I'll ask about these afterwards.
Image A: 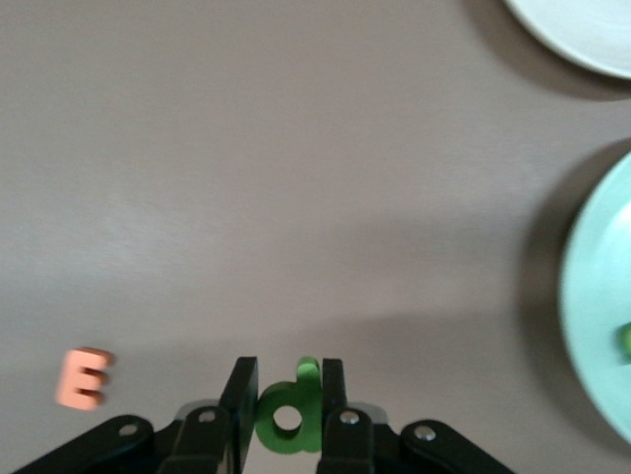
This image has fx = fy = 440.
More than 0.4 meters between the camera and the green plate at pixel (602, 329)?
No.

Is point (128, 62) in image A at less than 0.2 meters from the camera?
No.

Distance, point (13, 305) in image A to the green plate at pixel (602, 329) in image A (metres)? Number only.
0.341

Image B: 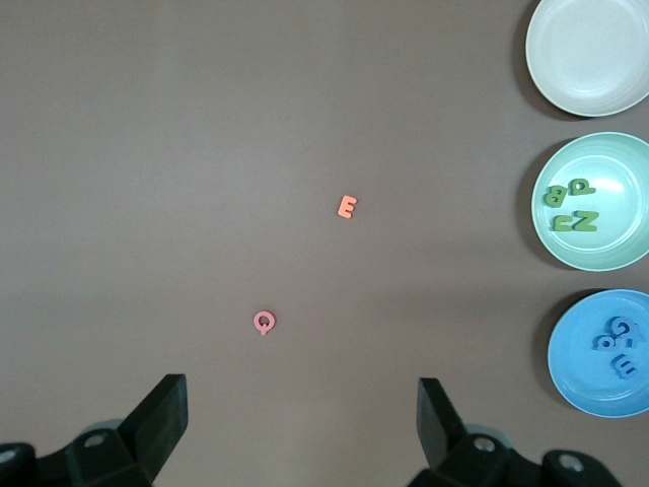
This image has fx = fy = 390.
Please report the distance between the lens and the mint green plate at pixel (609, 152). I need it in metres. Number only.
0.564

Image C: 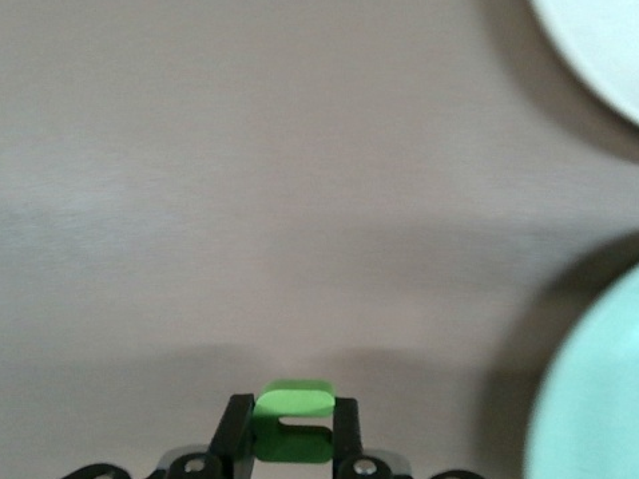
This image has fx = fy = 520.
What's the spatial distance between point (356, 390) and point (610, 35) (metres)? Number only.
0.179

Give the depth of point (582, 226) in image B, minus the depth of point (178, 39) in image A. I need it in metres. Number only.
0.322

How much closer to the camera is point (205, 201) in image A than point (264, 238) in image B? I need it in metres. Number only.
0.360

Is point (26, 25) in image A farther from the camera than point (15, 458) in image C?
Yes.

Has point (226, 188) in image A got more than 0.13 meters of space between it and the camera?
Yes.

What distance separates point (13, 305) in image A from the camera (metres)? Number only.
0.250

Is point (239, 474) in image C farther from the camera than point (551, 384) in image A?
No.

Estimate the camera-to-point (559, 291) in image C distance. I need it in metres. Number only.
0.218

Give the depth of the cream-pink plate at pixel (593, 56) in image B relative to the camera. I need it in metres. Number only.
0.558

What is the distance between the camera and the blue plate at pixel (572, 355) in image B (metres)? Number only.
0.601

